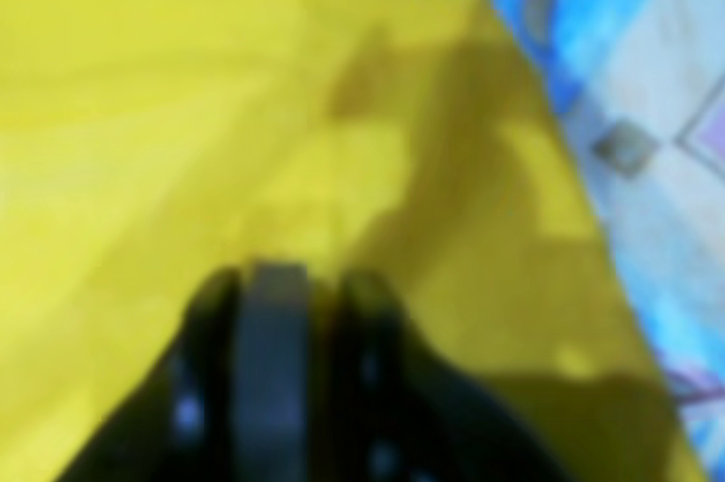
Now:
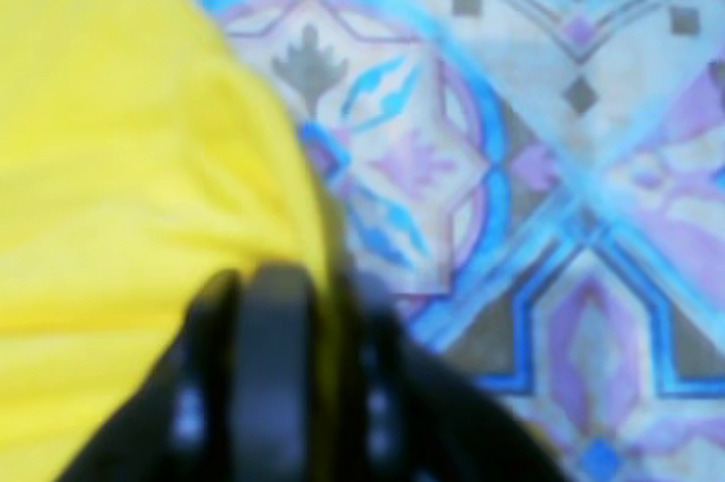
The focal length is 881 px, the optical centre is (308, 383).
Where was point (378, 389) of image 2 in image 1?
on the gripper
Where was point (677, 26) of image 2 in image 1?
out of view
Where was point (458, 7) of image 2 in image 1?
out of view
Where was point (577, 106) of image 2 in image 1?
out of view
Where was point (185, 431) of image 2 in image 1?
on the gripper
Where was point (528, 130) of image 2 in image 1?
out of view
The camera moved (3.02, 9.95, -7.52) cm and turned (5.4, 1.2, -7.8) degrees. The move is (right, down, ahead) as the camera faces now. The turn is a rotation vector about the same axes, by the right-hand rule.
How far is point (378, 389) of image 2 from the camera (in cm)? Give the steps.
In image 1: it moves with the camera, so can't triangulate
Estimated depth: about 9.4 cm
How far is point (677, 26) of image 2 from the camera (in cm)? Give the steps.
In image 1: out of view, so can't triangulate
Estimated depth: about 21.0 cm
